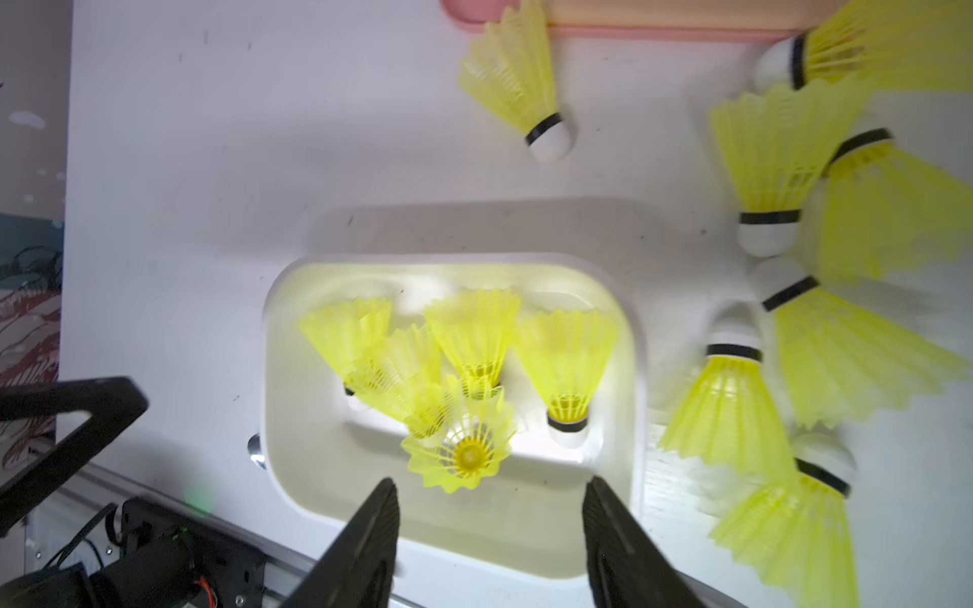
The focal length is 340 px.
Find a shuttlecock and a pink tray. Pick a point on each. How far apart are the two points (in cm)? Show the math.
Shuttlecock: at (504, 70), depth ≈ 20.7 cm
Pink tray: at (626, 22), depth ≈ 20.9 cm
Difference in the image plane ≈ 8.0 cm
Depth difference = 20.9 − 20.7 = 0.2 cm
Distance = √(difference in the image plane² + depth difference²) = √(8.0² + 0.2²) = 8.0 cm
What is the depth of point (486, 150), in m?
0.248
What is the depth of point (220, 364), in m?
0.335
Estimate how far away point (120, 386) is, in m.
0.123
